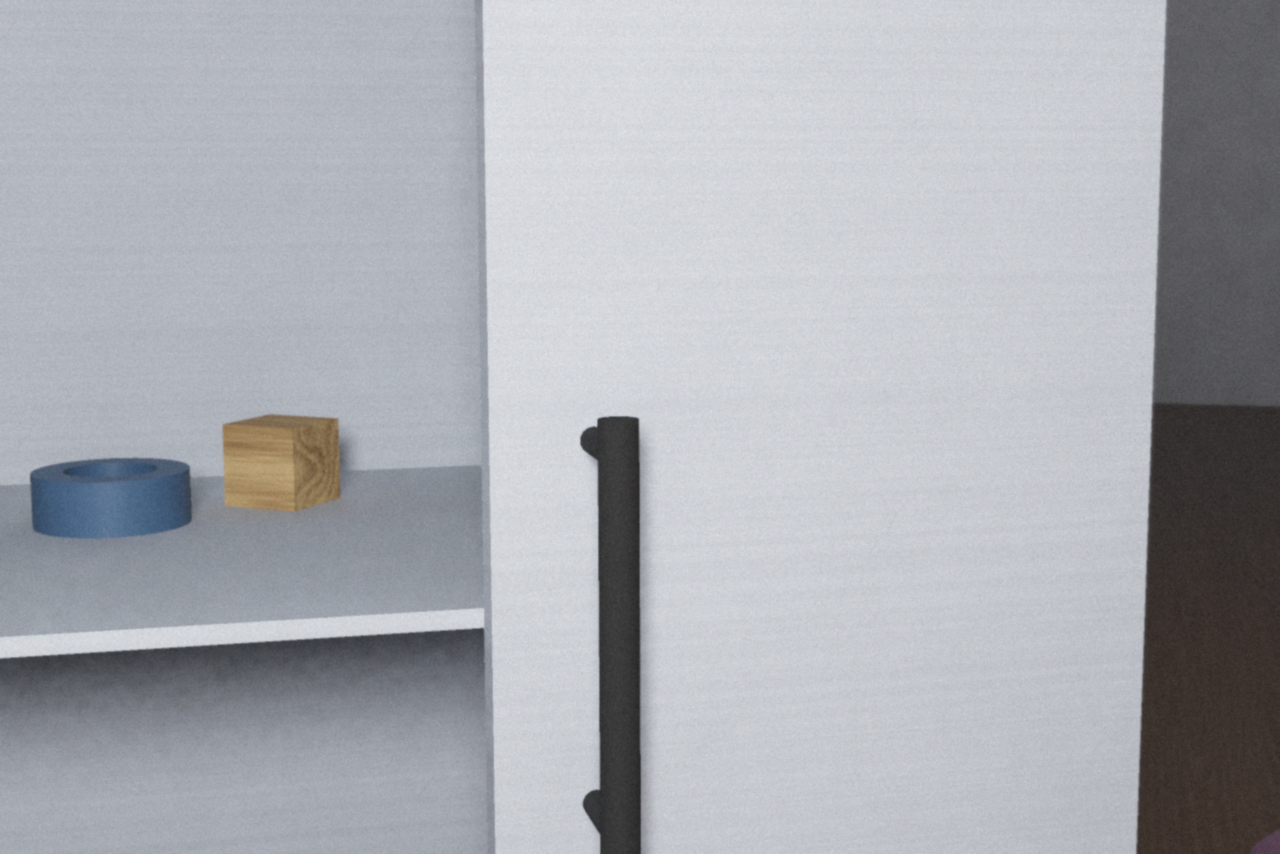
[INFO] distance pixel (x=1180, y=747) to the block near (x=281, y=462): 35.6 inches
[INFO] further back: the block near (x=281, y=462) or pixel (x=324, y=833): pixel (x=324, y=833)
[INFO] camera depth of pixel (x=1238, y=845): 46.4 inches
[INFO] depth of pixel (x=1131, y=120): 21.3 inches
[INFO] camera range to pixel (x=1180, y=747): 54.2 inches
[INFO] pixel (x=1201, y=56) or pixel (x=1273, y=853) nearer camera: pixel (x=1273, y=853)
[INFO] pixel (x=12, y=237) range from camera: 28.5 inches
